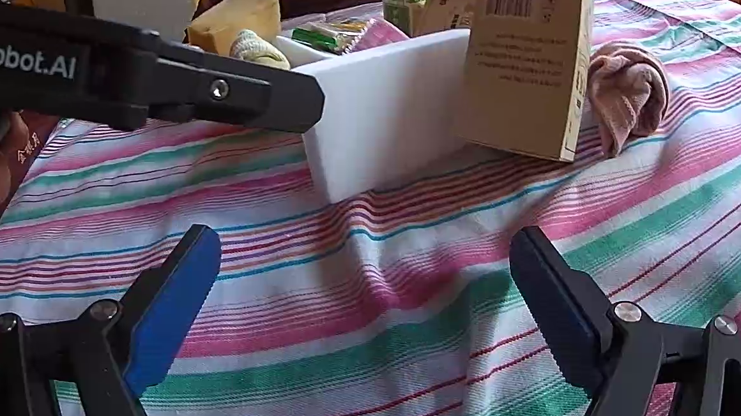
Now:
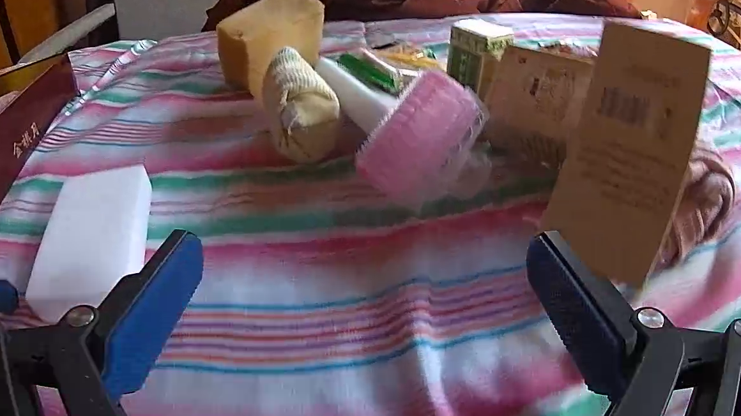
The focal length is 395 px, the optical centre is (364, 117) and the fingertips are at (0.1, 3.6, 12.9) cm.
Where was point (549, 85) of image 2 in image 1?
[468, 17]
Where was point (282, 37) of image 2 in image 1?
[243, 26]
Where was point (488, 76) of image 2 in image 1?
[417, 22]
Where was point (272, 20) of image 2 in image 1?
[234, 14]
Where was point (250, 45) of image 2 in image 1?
[216, 37]
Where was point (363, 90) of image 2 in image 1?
[312, 52]
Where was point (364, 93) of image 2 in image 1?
[313, 54]
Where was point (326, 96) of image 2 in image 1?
[275, 57]
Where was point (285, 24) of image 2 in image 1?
[245, 16]
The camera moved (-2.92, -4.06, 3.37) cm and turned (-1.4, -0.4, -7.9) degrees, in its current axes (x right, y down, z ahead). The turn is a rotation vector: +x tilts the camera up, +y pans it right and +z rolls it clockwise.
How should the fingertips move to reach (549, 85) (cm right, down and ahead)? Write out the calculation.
Same point in image 1: (468, 17)
Lens distortion: too large to triangulate
Depth ≈ 19.7 cm
Right of the camera ≈ 10.1 cm
Down from the camera ≈ -1.7 cm
Offset = (right, down, depth) - fingertips = (10.1, -1.7, 19.7) - (0.1, 3.6, 12.9) = (10.0, -5.3, 6.8) cm
Between the fingers? no
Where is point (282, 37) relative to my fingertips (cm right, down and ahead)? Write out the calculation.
Same point in image 1: (243, 26)
Lens distortion: too large to triangulate
Depth ≈ 30.1 cm
Right of the camera ≈ -6.4 cm
Down from the camera ≈ -6.3 cm
Offset = (right, down, depth) - fingertips = (-6.4, -6.3, 30.1) - (0.1, 3.6, 12.9) = (-6.5, -9.9, 17.2) cm
Between the fingers? no
